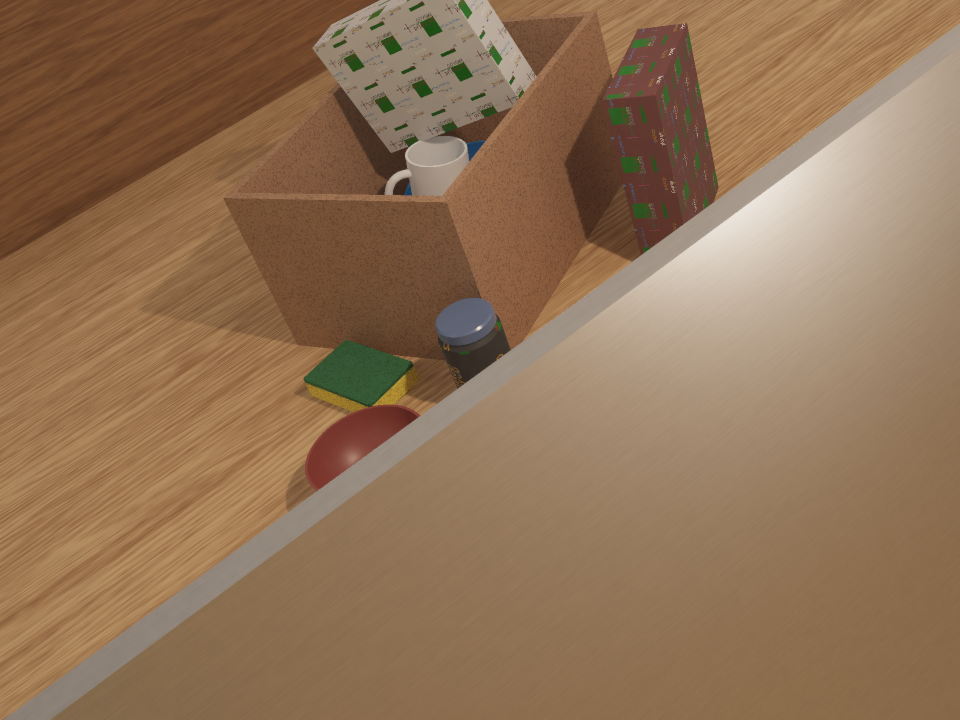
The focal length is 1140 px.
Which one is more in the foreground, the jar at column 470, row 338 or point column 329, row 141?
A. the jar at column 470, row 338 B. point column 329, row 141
A
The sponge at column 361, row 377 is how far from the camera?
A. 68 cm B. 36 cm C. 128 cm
C
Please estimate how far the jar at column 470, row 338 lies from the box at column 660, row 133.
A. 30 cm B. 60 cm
A
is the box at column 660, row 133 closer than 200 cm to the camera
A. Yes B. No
A
